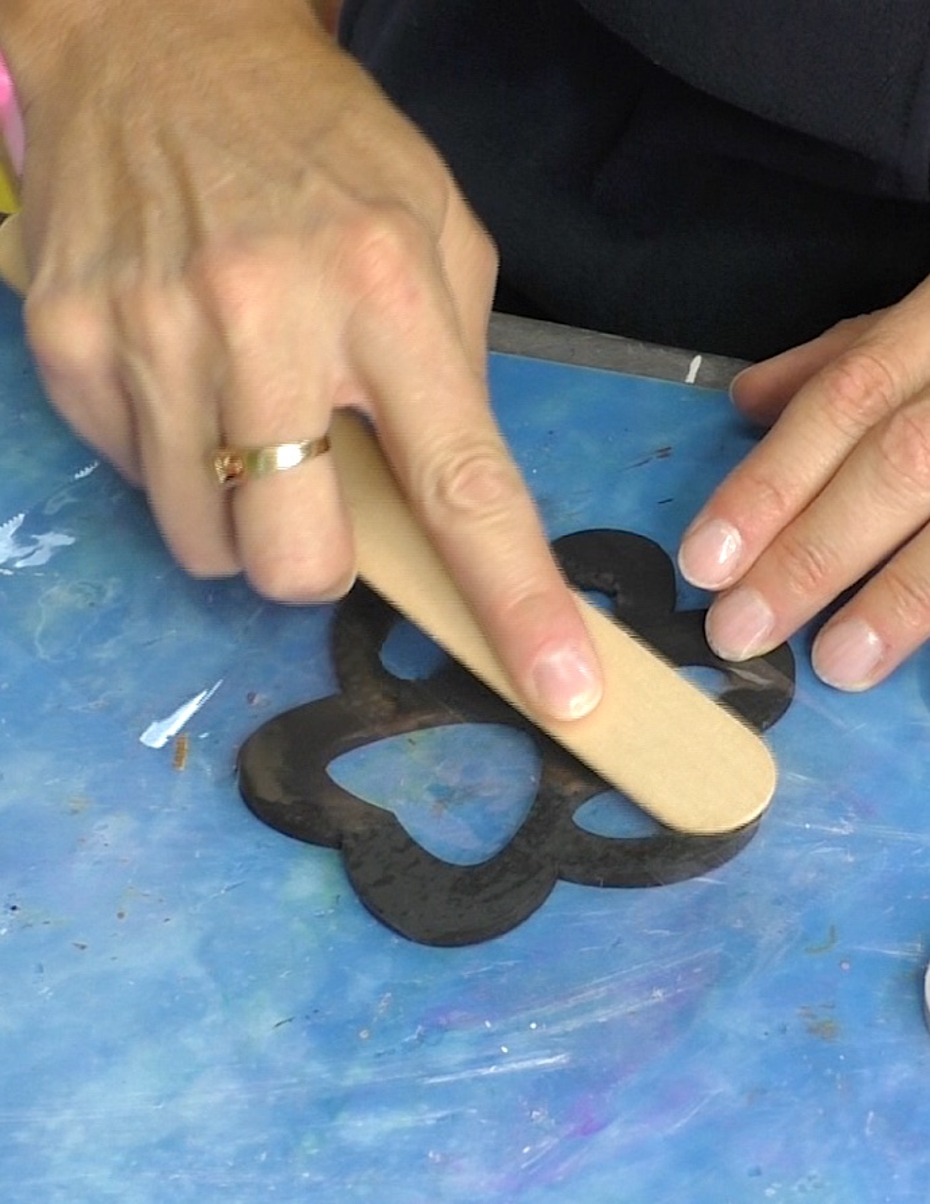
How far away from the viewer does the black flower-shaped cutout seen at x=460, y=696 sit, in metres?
0.377 metres
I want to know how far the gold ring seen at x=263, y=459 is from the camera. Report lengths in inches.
13.6 inches
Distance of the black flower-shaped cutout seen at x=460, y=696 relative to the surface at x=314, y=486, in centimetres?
5.2 centimetres
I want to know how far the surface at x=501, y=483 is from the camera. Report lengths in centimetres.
34.9 centimetres
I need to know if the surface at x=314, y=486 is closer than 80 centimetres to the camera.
Yes
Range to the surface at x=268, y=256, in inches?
13.6 inches
